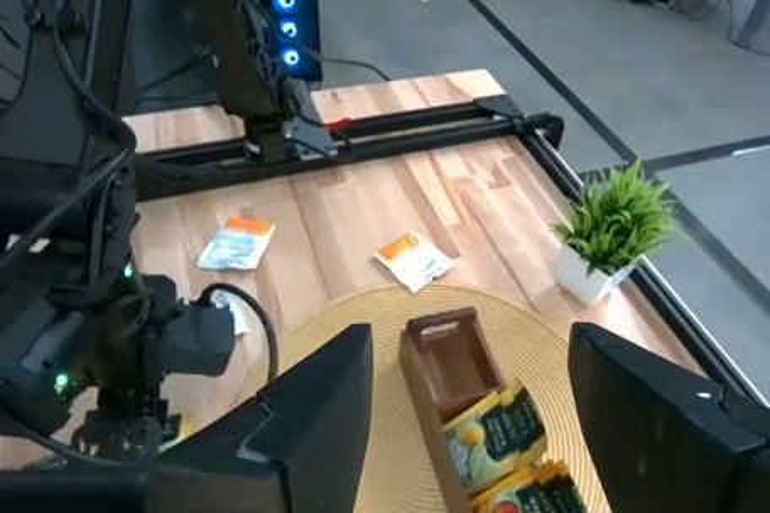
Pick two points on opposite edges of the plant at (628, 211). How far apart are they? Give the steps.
Physical size ≈ 11.4 cm
Opposite edges: (570, 247), (666, 188)
Apparent size = sqrt((666 - 570)^2 + (247 - 188)^2) = 113 px
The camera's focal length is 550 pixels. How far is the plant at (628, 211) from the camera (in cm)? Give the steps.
Distance = focal length * physical size / apparent size = 550 * 11.4 / 113 = 55.5 cm
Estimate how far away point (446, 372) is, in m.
0.531
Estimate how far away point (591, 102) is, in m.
2.526
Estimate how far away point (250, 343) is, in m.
0.560
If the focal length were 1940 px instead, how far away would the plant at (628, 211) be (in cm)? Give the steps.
Distance = focal length * physical size / apparent size = 1940 * 11.4 / 113 = 195.7 cm
